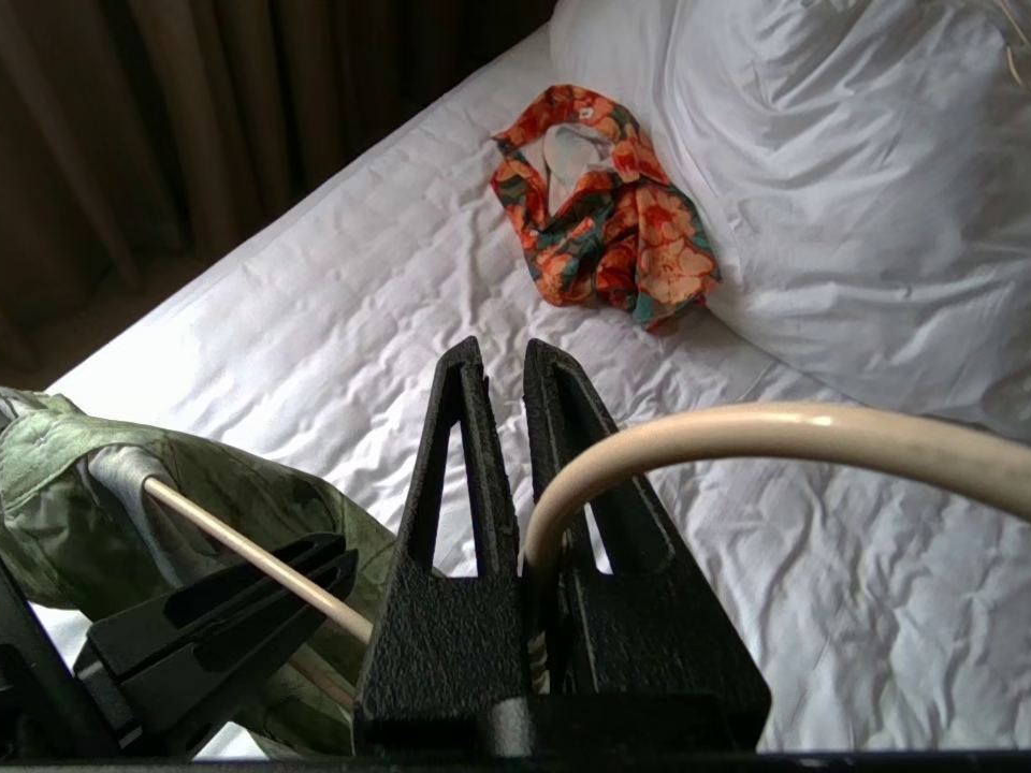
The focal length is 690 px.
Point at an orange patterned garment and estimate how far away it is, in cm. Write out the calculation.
Location: (616, 245)
Edges: (524, 252), (664, 174)
Span in pixels = √((664 − 524)² + (252 − 174)²) = 160 px
True span ≈ 22.4 cm
Depth = focal length × true span / span in pixels = 690 × 22.4 / 160 = 96.6 cm
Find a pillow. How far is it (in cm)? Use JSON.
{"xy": [912, 191], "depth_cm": 78.0}
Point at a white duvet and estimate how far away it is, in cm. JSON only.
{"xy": [931, 621], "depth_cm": 75.8}
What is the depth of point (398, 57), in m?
1.900
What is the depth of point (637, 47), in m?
1.042
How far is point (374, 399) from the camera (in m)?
0.877
